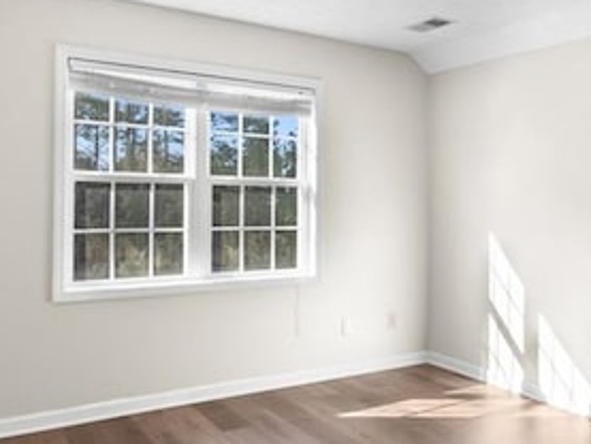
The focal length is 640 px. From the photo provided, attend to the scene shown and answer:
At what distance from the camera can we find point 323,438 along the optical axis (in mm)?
3594

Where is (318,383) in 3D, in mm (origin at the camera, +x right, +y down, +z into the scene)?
(195, 1176, 4696)

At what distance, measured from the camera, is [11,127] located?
388 cm

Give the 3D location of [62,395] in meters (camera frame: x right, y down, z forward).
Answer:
(-1.33, 1.02, 3.98)

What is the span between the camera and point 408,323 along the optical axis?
517cm

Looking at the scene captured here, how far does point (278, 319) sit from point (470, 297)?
4.83 ft

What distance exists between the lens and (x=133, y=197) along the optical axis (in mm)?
4256

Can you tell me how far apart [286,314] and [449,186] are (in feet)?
5.34

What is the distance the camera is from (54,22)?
13.0 feet

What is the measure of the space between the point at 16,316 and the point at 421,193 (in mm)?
3027

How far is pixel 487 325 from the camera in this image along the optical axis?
4624 millimetres

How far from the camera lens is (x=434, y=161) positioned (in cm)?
517

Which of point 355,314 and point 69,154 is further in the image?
point 355,314

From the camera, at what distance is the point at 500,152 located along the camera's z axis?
4.49m

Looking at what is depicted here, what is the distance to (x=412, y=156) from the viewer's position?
5.17m

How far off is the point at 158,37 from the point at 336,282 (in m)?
2.09

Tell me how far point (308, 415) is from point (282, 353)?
71 centimetres

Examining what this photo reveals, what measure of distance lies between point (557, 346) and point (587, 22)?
2.06 metres

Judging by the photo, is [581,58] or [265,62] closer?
[581,58]

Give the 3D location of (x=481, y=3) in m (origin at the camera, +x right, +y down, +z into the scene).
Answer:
(1.14, -1.33, 3.78)
